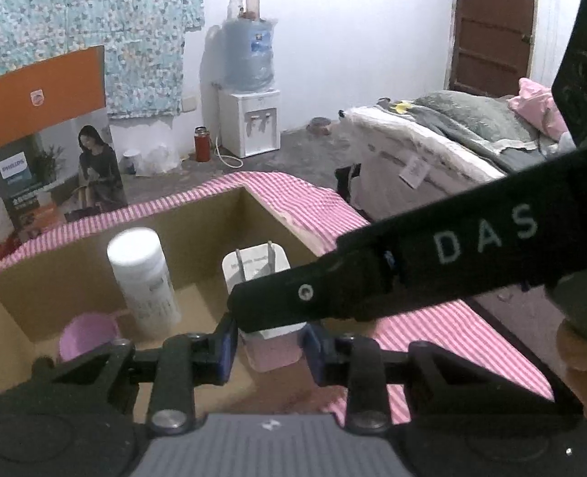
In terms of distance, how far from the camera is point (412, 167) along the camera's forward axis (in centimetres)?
66.7

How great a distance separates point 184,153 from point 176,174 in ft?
0.709

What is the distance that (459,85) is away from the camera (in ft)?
8.528

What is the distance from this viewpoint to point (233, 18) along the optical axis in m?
1.413

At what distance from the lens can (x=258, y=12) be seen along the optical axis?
1424 mm

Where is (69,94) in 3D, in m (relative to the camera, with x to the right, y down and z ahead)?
(-0.670, -0.441, 0.799)

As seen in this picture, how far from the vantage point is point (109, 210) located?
1.074 m

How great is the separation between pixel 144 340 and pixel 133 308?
4.9cm

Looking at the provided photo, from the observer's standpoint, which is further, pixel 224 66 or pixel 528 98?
pixel 224 66

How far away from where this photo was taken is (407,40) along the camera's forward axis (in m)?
2.177

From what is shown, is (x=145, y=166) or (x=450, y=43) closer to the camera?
(x=145, y=166)

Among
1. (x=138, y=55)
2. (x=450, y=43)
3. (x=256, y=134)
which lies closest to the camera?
(x=138, y=55)

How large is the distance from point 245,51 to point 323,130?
0.763 m

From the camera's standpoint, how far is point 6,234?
96.3 cm

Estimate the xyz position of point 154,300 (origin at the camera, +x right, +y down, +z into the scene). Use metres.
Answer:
(-0.130, 0.058, 0.298)

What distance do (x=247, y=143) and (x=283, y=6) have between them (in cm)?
84.3

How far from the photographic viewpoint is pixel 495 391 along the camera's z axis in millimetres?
64
